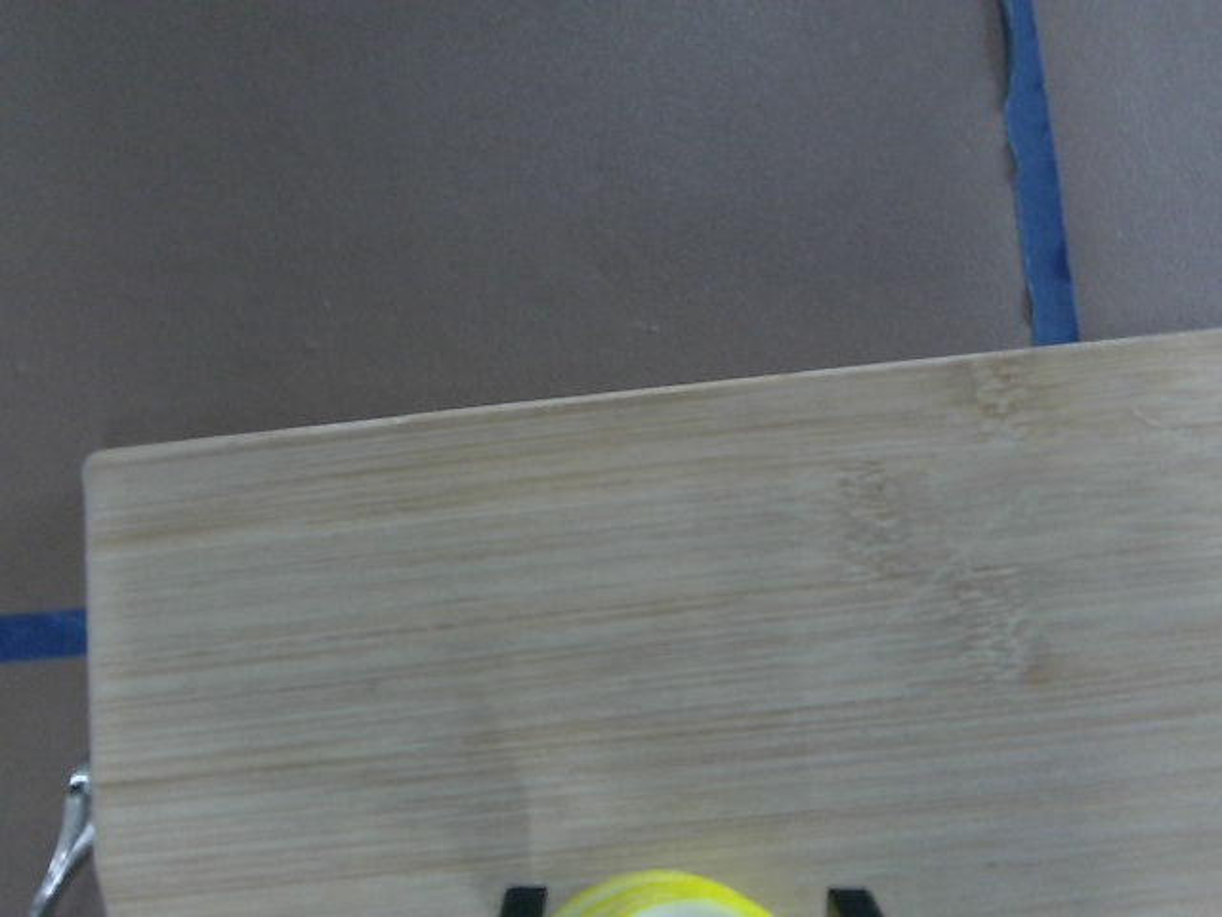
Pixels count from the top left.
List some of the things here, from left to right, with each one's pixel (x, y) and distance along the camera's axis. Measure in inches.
- blue tape strip: [23, 637]; 8.0 in
- wooden cutting board: [944, 637]; 7.1 in
- blue tape strip: [1043, 237]; 8.1 in

